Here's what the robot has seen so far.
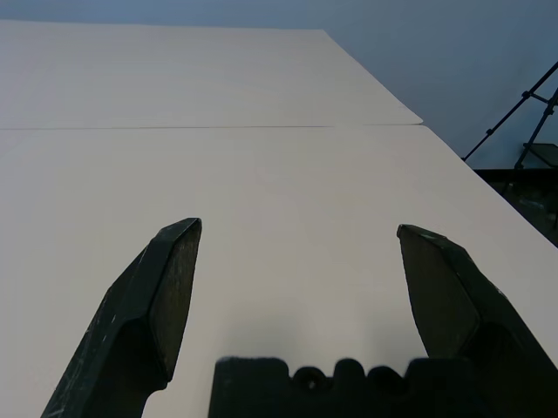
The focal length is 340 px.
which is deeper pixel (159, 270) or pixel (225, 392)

Pixel (159, 270)

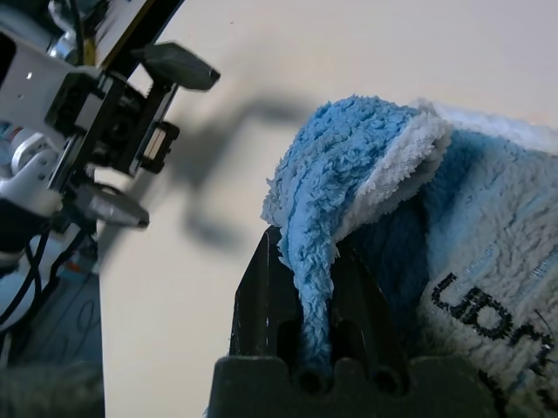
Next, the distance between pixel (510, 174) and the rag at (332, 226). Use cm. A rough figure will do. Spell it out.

Six centimetres

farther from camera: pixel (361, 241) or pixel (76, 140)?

Pixel (76, 140)

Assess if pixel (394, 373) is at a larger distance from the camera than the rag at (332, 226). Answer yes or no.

No

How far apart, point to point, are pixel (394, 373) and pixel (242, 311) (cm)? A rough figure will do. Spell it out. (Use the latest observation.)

Four centimetres

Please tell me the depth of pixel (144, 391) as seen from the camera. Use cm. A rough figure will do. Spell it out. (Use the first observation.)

Eight centimetres

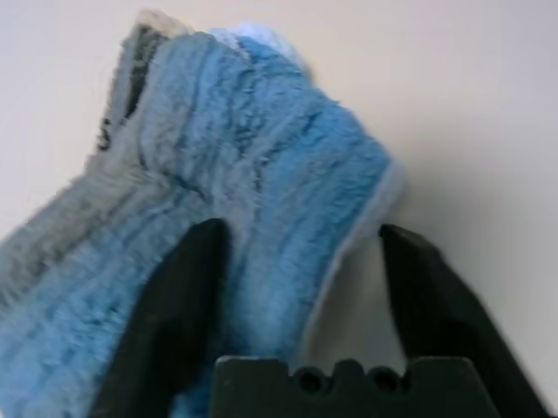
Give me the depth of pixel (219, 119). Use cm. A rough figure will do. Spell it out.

Twelve centimetres

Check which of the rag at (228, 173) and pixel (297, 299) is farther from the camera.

The rag at (228, 173)

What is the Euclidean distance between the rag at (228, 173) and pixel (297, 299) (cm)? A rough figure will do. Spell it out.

Five centimetres

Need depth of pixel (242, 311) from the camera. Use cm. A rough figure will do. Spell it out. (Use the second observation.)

Nine centimetres

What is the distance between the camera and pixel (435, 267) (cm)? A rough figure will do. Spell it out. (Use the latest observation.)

Nine centimetres

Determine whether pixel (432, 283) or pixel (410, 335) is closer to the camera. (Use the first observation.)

Pixel (432, 283)

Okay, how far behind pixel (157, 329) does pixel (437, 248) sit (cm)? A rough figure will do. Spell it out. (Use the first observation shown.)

Two centimetres

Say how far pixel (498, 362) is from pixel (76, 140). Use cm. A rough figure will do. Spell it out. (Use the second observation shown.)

Twenty-two centimetres

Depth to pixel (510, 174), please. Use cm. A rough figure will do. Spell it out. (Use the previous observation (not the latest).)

Ten centimetres

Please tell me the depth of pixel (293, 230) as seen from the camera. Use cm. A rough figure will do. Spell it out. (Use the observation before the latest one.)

Ten centimetres

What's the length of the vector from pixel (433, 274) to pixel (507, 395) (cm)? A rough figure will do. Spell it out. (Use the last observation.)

Three centimetres

